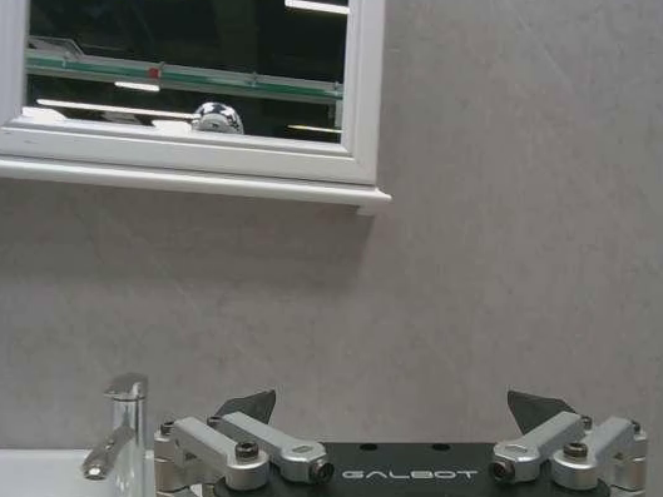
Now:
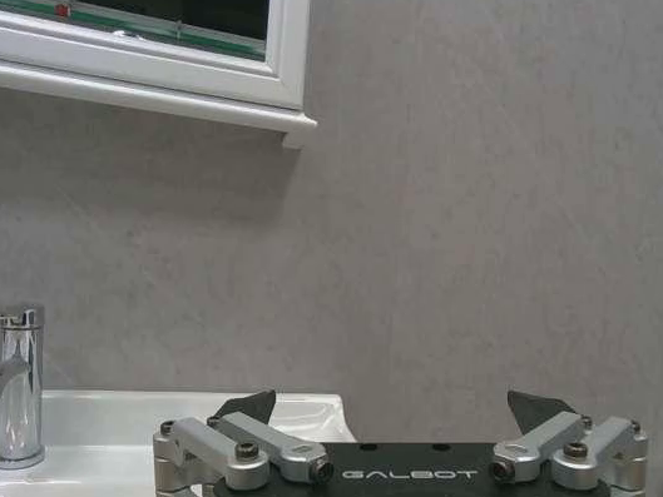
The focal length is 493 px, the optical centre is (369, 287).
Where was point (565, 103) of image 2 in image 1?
[643, 149]
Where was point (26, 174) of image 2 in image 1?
[132, 255]
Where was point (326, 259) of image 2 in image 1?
[402, 321]
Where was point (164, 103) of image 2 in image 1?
[250, 189]
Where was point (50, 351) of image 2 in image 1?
[151, 414]
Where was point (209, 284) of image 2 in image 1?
[292, 349]
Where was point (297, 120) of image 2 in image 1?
[371, 195]
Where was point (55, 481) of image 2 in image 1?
out of view
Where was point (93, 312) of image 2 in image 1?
[188, 378]
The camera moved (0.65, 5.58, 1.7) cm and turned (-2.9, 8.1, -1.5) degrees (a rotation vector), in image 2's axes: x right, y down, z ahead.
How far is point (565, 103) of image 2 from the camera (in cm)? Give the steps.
In image 1: (643, 149)
Lens distortion: small
Without the rotation = (643, 149) rotated by (2.9, -8.1, 1.5) degrees = (565, 138)
Parallax in y = 138 - 103 = 35 px
Pixels from centre = 138 - 287 = -149 px
Depth = (focal length * move down - pixels from centre * move ahead) / parallax = (493 * 5.58 - (-149) * 1.7) / 35 = (2750.94 - (-253.3)) / 35 = 3004.24 / 35 = 85.8 cm
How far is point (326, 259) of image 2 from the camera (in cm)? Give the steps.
In image 1: (402, 321)
Lens distortion: small
Without the rotation = (402, 321) rotated by (2.9, -8.1, 1.5) degrees = (332, 296)
Parallax in y = 296 - 259 = 37 px
Pixels from centre = 296 - 287 = 9 px
Depth = (focal length * move down - pixels from centre * move ahead) / parallax = (493 * 5.58 - 9 * 1.7) / 37 = (2750.94 - 15.3) / 37 = 2735.64 / 37 = 73.9 cm
